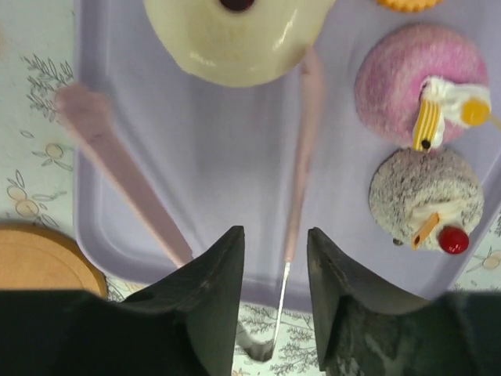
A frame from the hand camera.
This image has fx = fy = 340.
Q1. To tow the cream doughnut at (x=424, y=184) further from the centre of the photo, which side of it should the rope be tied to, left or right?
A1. right

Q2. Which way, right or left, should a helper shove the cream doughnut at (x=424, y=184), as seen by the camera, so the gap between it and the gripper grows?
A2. right

